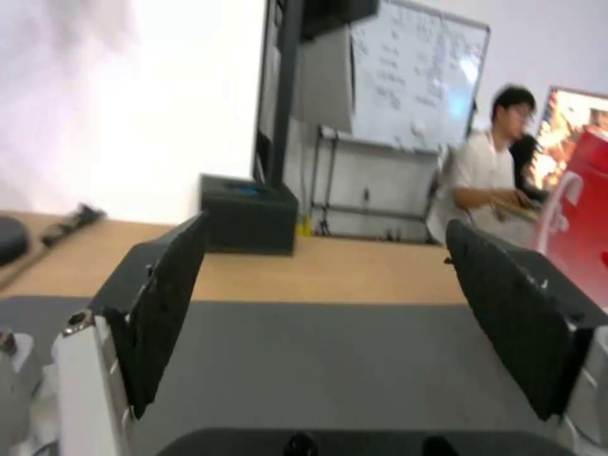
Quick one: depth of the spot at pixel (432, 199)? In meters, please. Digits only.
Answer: 2.38
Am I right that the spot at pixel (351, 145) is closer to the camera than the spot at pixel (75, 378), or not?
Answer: No
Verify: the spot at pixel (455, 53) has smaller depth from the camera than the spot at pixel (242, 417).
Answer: No
